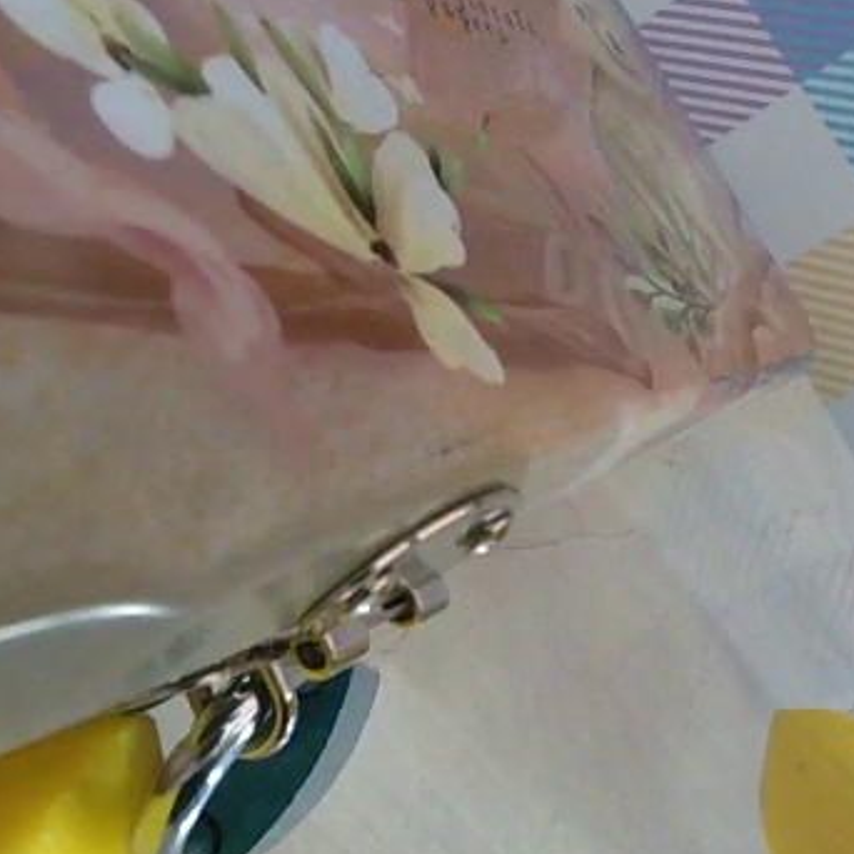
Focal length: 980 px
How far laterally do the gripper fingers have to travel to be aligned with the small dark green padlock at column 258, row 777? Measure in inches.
left 0.7
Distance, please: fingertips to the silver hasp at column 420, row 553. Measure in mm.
24
